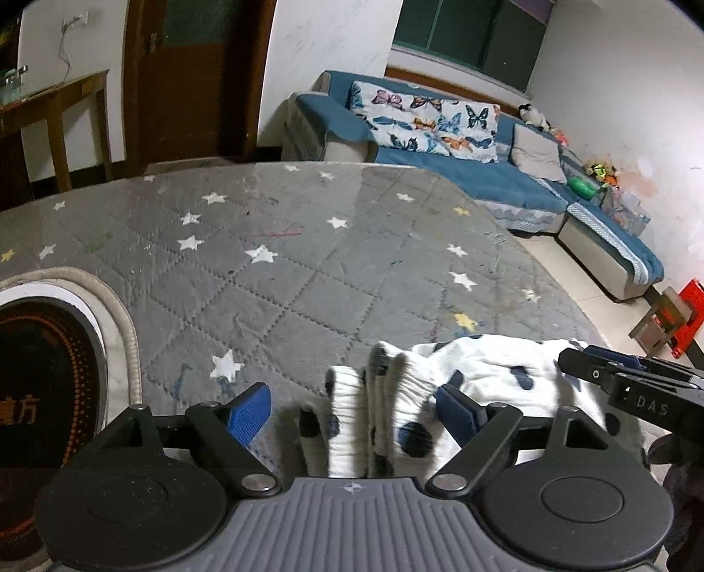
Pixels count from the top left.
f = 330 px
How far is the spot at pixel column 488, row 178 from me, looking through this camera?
about 174.6 centimeters
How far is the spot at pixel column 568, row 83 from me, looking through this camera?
about 217.2 centimeters
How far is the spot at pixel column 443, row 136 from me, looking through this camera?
about 186.7 centimeters
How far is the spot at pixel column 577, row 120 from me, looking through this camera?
about 225.6 centimeters
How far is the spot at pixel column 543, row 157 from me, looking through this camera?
about 225.3 centimeters
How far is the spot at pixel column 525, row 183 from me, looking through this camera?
about 192.7 centimeters
